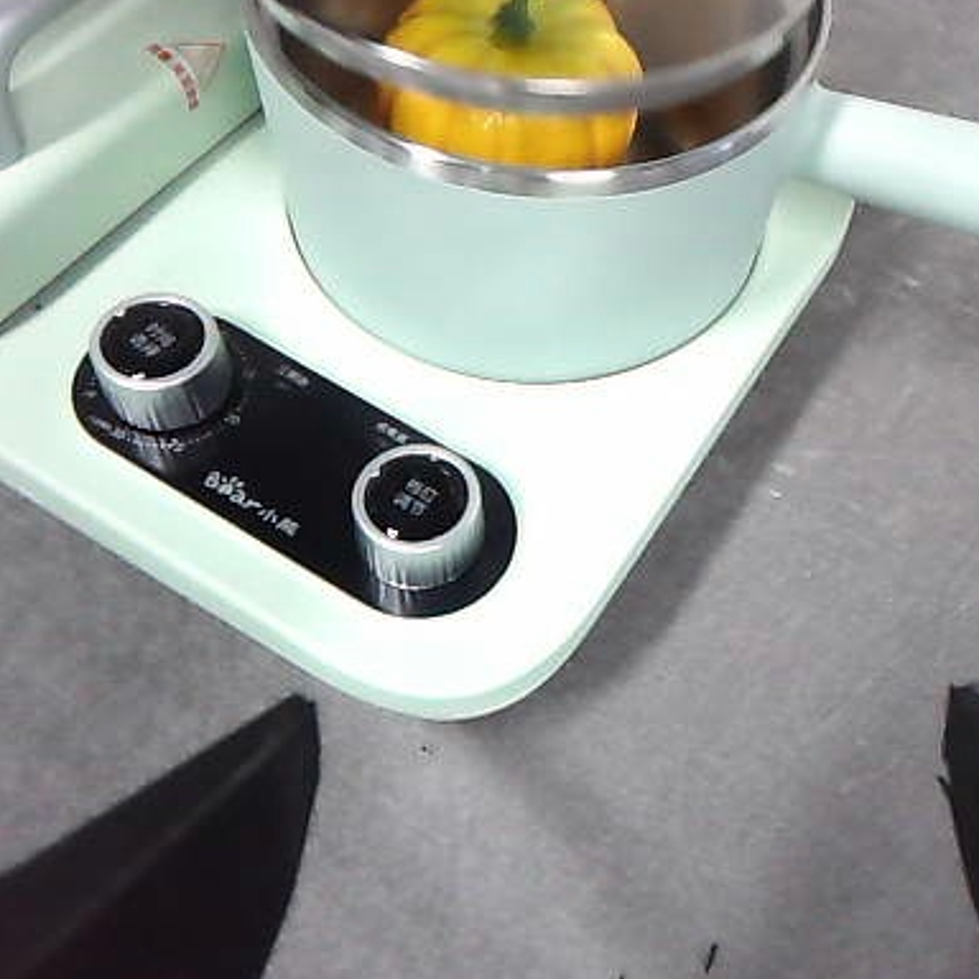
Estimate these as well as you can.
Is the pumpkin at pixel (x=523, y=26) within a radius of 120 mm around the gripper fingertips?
No.
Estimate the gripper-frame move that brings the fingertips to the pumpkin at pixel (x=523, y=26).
Left by 31 mm / up by 67 mm / forward by 263 mm.
